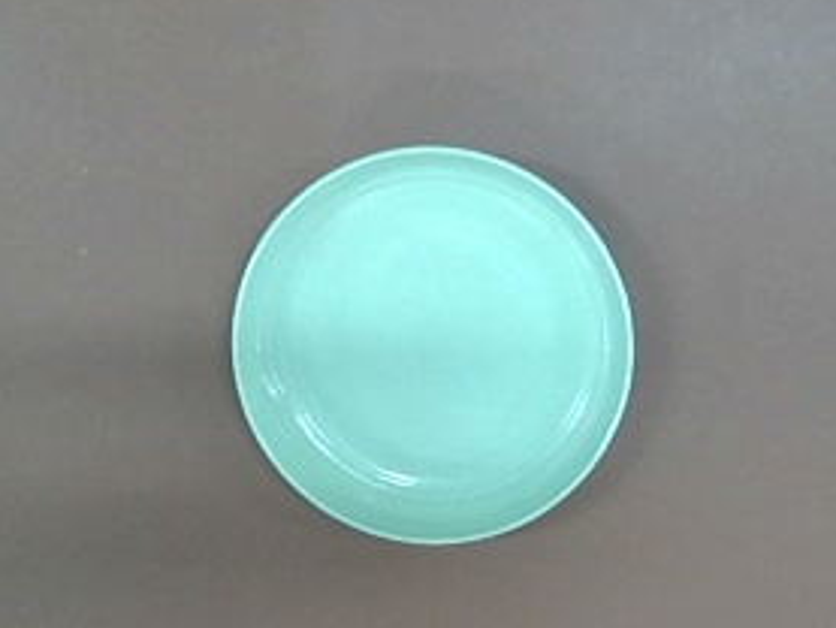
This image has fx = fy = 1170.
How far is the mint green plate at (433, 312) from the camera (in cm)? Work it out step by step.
Physical span ≈ 19.8 cm
Opposite edges: (233, 345), (632, 345)
Span in the image = 632 - 233 = 399 px
Distance from the camera = focal length * physical span / span in the image = 1170 * 19.8 / 399 = 58.1 cm
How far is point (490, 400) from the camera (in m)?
0.600
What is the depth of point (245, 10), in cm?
57.5
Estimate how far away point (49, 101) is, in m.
0.585
